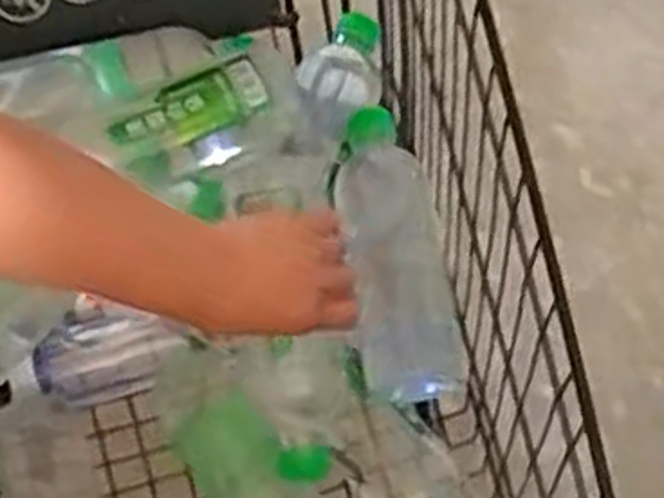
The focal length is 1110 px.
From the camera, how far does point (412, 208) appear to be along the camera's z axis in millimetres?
729

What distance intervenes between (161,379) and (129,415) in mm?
34

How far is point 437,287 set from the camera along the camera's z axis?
2.400 ft

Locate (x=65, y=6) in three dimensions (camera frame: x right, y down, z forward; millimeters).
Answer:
(-179, -163, 760)

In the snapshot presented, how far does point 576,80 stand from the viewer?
4.521 ft

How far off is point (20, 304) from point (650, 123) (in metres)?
0.851

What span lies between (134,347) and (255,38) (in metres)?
0.237

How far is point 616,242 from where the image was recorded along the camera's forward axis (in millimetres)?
1268

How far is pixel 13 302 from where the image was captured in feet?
2.607

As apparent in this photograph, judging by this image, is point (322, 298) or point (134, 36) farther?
point (134, 36)

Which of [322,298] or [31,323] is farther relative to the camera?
[31,323]

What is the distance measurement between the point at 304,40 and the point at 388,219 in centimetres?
17.2

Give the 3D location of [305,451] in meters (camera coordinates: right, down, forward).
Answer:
(-0.016, 0.126, 0.690)

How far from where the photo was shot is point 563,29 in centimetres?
139.9

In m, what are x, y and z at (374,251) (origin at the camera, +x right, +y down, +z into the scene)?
(0.029, 0.002, 0.748)

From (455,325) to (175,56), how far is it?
273 mm

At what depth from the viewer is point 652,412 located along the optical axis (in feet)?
3.935

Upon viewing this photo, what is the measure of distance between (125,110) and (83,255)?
0.860 ft

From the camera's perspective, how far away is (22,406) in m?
0.764

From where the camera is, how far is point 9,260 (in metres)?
0.448
